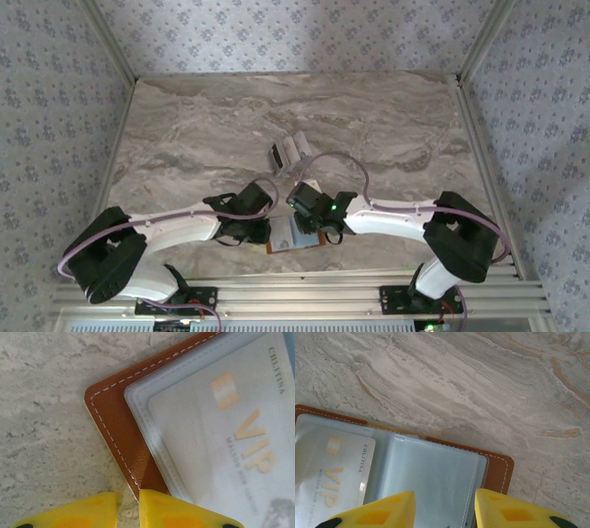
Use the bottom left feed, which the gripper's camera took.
Operator: By how much, and which way, is the pale VIP card @ (239, 444) off to the side of the gripper (millimeters)? Positive means left.
Robot: -42
Operator: Estimate how far from the lens the pale VIP card @ (239, 444) is. In millimeters, please.
Robot: 86
